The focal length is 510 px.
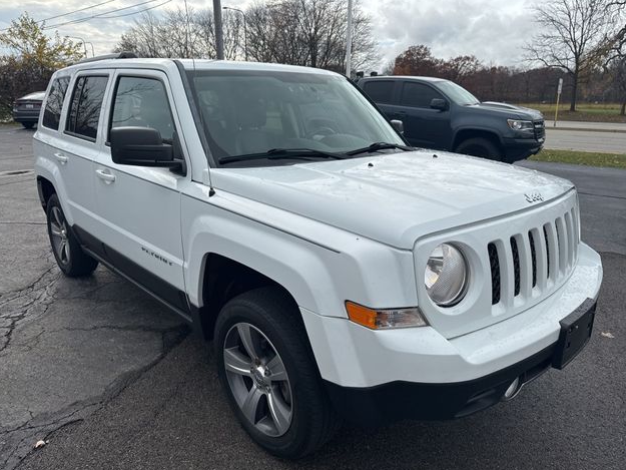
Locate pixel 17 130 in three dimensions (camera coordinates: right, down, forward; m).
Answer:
(-12.60, -4.44, 21.75)

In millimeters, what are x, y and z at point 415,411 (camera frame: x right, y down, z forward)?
(399, 688, 1987)

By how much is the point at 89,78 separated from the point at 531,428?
13.2 ft

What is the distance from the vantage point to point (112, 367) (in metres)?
3.35

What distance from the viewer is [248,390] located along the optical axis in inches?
107

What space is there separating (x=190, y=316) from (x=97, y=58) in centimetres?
273

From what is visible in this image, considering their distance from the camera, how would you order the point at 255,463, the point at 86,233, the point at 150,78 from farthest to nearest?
the point at 86,233
the point at 150,78
the point at 255,463

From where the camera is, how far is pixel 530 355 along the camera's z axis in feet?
6.86

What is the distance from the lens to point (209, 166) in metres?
2.72

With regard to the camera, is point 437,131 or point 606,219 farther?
point 437,131

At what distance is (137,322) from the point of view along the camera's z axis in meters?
4.00

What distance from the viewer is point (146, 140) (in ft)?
8.66

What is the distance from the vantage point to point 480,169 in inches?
114

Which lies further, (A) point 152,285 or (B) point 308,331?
(A) point 152,285

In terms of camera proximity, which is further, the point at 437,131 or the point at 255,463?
the point at 437,131

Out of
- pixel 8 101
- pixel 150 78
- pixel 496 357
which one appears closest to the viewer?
pixel 496 357

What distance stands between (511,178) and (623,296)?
2.66m

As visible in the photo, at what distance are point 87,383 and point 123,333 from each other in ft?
2.20

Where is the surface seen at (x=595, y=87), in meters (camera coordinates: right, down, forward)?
(26.67, -13.90, 48.00)

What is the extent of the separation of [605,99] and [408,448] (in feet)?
211

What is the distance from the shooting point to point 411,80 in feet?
33.4

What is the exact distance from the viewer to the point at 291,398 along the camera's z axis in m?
2.26

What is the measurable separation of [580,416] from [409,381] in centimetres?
158
